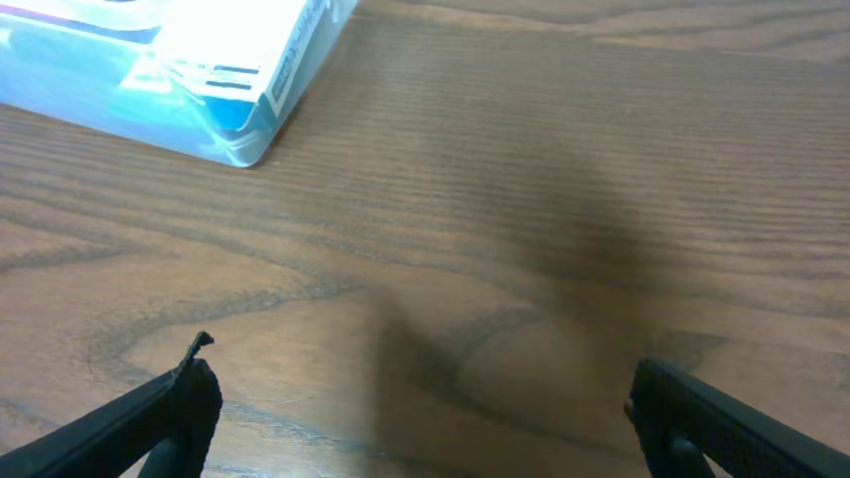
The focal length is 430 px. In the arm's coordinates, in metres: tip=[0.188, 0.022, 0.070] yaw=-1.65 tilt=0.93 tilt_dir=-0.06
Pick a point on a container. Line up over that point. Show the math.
Container: pixel (199, 80)
Going straight down, the gripper lands at: (425, 428)
Error right in the image ≈ -0.111 m
Error up in the image ≈ 0.153 m
Image right, in the arm's axes = (cos(yaw), sin(yaw)) = (cos(-1.65), sin(-1.65)) = (-0.079, -0.997)
Image up, in the arm's axes = (-sin(yaw), cos(yaw)) = (0.997, -0.079)
Move = error right × image right + error up × image up = -0.111 × (-0.079, -0.997) + 0.153 × (0.997, -0.079) = (0.161, 0.099) m
Target = tip + move = (0.188, 0.022) + (0.161, 0.099) = (0.349, 0.121) m
Distance to move = √(0.161² + 0.099²) = 0.189 m
Lined up before moving (within 0.02 m)? 0.189 ≥ 0.02, so no
